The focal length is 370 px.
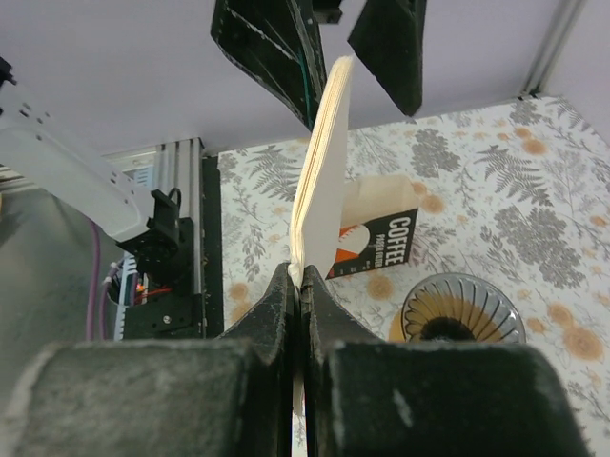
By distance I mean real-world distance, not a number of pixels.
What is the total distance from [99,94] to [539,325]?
79.5 centimetres

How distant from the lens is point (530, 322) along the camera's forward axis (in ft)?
1.64

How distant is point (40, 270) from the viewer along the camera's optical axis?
618 mm

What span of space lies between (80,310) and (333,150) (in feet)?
1.89

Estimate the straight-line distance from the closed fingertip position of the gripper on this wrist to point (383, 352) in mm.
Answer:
116

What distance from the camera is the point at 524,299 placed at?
0.52 meters

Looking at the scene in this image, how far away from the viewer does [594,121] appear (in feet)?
2.26

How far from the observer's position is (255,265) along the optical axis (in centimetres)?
59.1

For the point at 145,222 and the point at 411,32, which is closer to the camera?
the point at 411,32

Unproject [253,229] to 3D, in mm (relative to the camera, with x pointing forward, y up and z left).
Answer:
(629, 0, 85)

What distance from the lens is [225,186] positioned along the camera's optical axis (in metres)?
0.69

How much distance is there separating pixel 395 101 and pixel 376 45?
38 mm

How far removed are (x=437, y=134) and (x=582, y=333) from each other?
411 mm

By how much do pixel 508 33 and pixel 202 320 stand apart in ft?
2.48

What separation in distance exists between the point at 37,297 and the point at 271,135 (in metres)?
0.52

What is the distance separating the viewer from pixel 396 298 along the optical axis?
536 mm

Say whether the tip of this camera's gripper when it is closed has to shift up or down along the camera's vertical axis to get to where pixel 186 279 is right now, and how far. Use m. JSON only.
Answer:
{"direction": "down", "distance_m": 0.058}

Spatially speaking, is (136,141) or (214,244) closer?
(214,244)

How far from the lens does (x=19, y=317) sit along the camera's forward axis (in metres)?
0.57

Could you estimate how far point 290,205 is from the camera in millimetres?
652

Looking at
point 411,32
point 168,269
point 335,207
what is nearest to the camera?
point 335,207

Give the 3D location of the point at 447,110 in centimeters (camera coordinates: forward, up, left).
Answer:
(79.8, 25.6, -31.0)

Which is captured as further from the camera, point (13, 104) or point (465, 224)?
point (465, 224)

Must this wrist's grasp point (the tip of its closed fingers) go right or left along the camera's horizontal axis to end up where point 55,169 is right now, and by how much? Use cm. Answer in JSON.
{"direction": "left", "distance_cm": 24.4}

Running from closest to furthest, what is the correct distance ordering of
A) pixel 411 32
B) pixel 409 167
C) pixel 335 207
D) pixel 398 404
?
pixel 398 404 → pixel 335 207 → pixel 411 32 → pixel 409 167

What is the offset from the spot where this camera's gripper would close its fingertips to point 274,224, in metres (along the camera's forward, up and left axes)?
(0.484, 0.027, 0.048)

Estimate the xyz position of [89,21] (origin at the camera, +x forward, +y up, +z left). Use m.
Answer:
(0.567, 0.320, 0.329)
